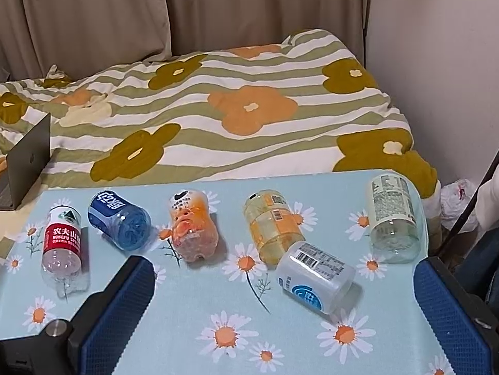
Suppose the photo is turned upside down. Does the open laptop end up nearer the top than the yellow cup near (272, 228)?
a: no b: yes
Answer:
a: no
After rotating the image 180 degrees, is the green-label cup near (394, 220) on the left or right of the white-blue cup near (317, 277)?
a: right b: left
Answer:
b: left
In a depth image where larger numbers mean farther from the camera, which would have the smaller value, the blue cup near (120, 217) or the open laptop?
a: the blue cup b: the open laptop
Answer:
a: the blue cup
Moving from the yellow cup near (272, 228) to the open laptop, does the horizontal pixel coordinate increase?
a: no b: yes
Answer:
a: no
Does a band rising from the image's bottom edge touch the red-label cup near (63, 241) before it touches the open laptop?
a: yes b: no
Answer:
a: yes
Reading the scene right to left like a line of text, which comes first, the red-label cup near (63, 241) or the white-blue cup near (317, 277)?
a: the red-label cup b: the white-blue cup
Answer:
b: the white-blue cup
